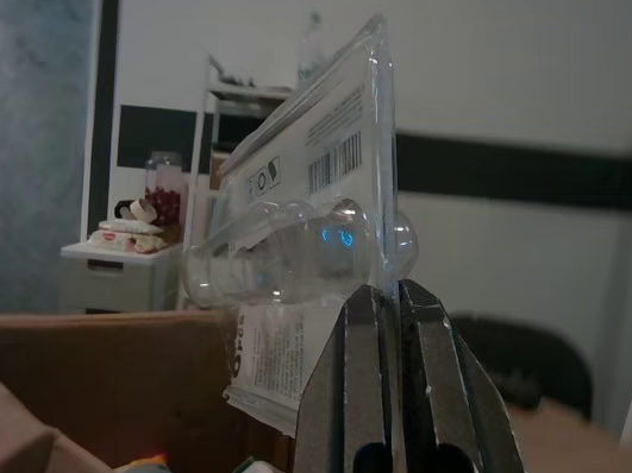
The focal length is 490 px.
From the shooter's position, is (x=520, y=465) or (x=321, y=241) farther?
(x=321, y=241)

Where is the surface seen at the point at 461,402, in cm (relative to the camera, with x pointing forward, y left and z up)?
(7.0, -2.1, -2.4)

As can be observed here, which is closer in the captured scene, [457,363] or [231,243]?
[457,363]

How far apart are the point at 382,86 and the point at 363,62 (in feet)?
0.039

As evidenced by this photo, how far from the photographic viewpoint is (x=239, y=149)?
8.70 inches

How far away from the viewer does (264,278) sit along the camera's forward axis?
17.4cm

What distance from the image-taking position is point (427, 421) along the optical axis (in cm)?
7.0

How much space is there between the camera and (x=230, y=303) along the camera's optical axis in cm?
20.0

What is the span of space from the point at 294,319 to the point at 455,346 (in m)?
0.081

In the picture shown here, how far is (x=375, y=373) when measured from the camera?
2.91 inches

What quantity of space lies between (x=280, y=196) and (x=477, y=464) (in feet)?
0.419

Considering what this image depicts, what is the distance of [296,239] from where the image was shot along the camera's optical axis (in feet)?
0.501

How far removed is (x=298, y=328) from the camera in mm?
153

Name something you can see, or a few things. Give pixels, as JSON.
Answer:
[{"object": "clear plastic blister pack", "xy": [311, 246]}]

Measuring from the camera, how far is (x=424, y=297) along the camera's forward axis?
93mm

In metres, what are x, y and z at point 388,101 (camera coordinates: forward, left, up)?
(0.124, -0.019, 0.035)

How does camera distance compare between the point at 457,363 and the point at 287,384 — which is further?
the point at 287,384

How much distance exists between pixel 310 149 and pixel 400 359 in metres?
0.087
